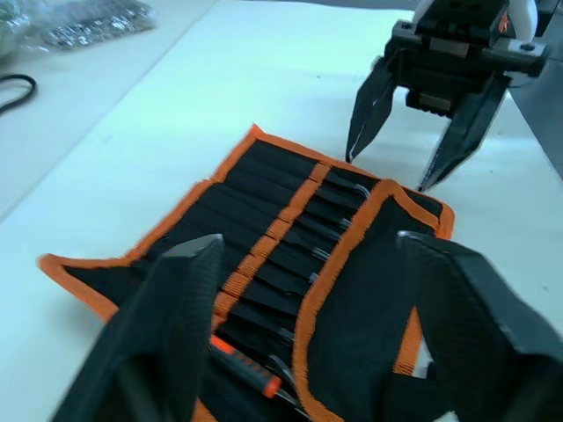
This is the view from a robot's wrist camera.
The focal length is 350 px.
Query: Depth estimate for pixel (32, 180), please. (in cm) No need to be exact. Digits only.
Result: 26
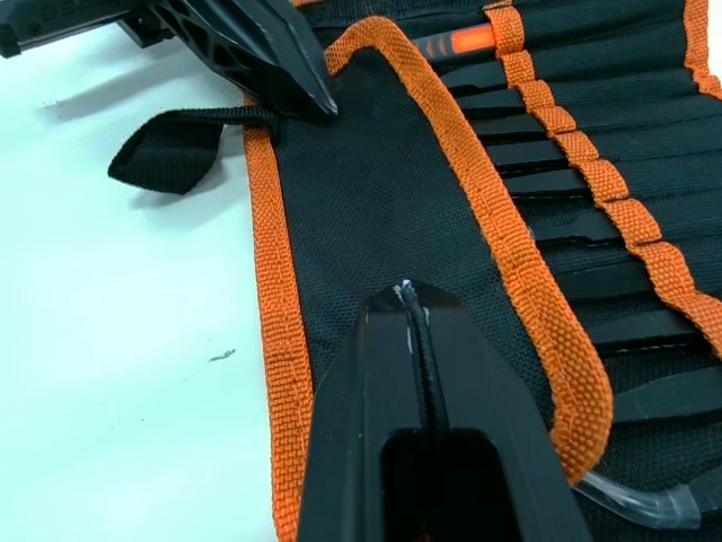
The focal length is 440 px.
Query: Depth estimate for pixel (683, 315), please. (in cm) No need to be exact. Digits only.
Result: 10
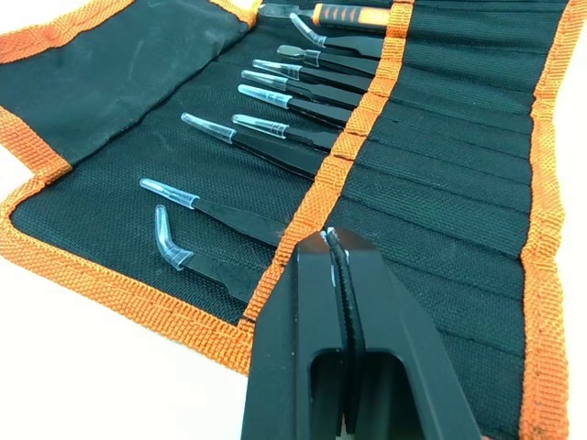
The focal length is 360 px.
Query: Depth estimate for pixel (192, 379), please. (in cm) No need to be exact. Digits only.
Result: 9
